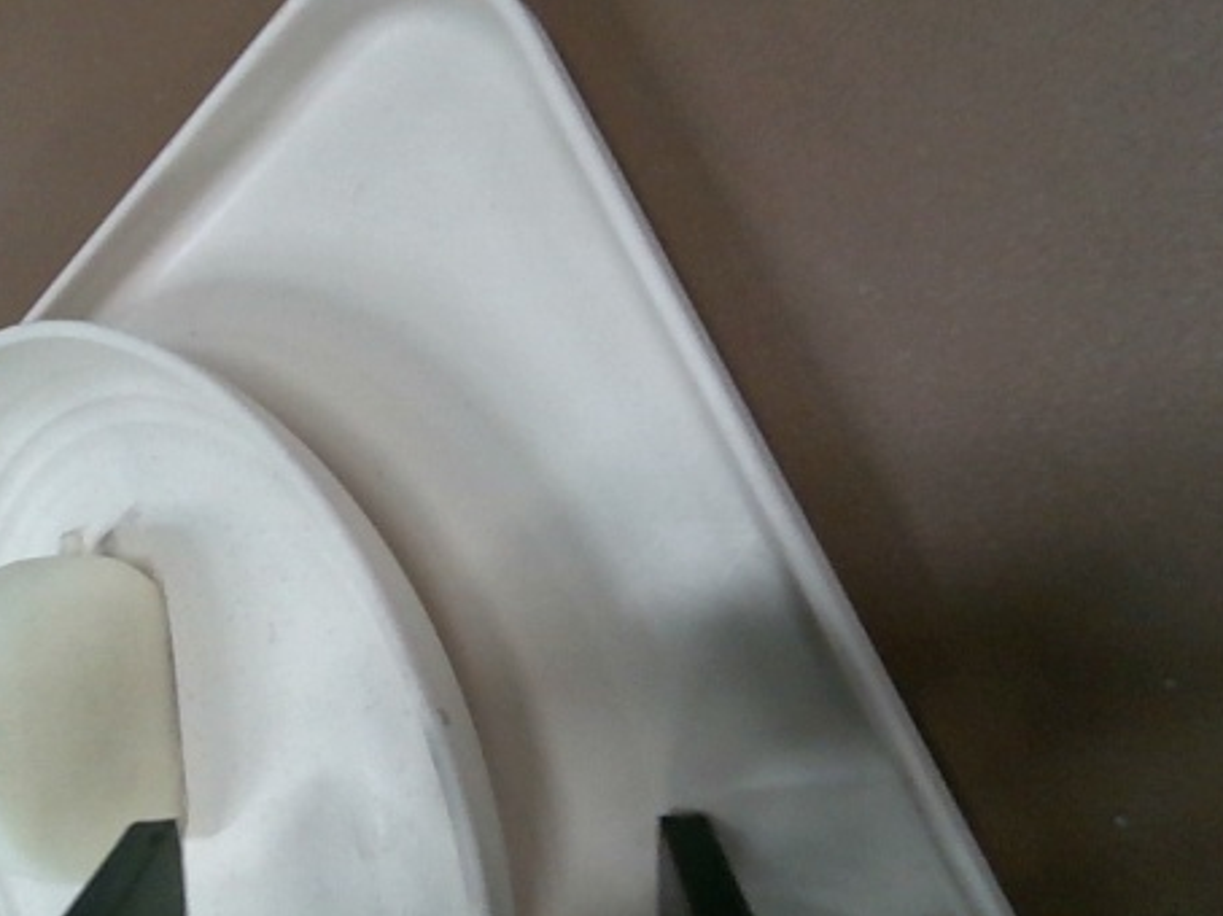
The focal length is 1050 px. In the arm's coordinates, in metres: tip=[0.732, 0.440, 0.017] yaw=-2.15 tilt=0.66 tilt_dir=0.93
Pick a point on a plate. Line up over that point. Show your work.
Plate: at (294, 715)
Spot straight below the gripper: (439, 844)
Gap right in the image ≈ -0.045 m
Gap up in the image ≈ 0.011 m
Image right, in the arm's axes = (cos(yaw), sin(yaw)) = (cos(-2.15), sin(-2.15)) = (-0.547, -0.837)
Image up, in the arm's axes = (-sin(yaw), cos(yaw)) = (0.837, -0.547)
Move = gap right · image right + gap up · image up = -0.045 · (-0.547, -0.837) + 0.011 · (0.837, -0.547) = (0.034, 0.032) m
New position = tip + move = (0.732, 0.440) + (0.034, 0.032) = (0.766, 0.472) m
Length of the move = √(0.034² + 0.032²) = 0.047 m
Already lined up (within 0.02 m)? 0.047 ≥ 0.02, so no
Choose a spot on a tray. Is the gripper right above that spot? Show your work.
Tray: at (537, 445)
Spot straight below the gripper: (439, 844)
Gap right in the image ≈ 0.013 m
Gap up in the image ≈ 0.065 m
Image right, in the arm's axes = (cos(yaw), sin(yaw)) = (cos(-2.15), sin(-2.15)) = (-0.547, -0.837)
Image up, in the arm's axes = (-sin(yaw), cos(yaw)) = (0.837, -0.547)
Move = gap right · image right + gap up · image up = 0.013 · (-0.547, -0.837) + 0.065 · (0.837, -0.547) = (0.047, -0.046) m
New position = tip + move = (0.732, 0.440) + (0.047, -0.046) = (0.779, 0.394) m
Length of the move = √(0.047² + (-0.046)²) = 0.066 m
Lined up (within 0.02 m)? 0.066 ≥ 0.02, so no
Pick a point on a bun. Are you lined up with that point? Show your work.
Bun: at (39, 701)
Spot straight below the gripper: (439, 844)
Gap right in the image ≈ -0.074 m
Gap up in the image ≈ 0.018 m
Image right, in the arm's axes = (cos(yaw), sin(yaw)) = (cos(-2.15), sin(-2.15)) = (-0.547, -0.837)
Image up, in the arm's axes = (-sin(yaw), cos(yaw)) = (0.837, -0.547)
Move = gap right · image right + gap up · image up = -0.074 · (-0.547, -0.837) + 0.018 · (0.837, -0.547) = (0.056, 0.052) m
New position = tip + move = (0.732, 0.440) + (0.056, 0.052) = (0.788, 0.492) m
Length of the move = √(0.056² + 0.052²) = 0.076 m
Lined up (within 0.02 m)? 0.076 ≥ 0.02, so no
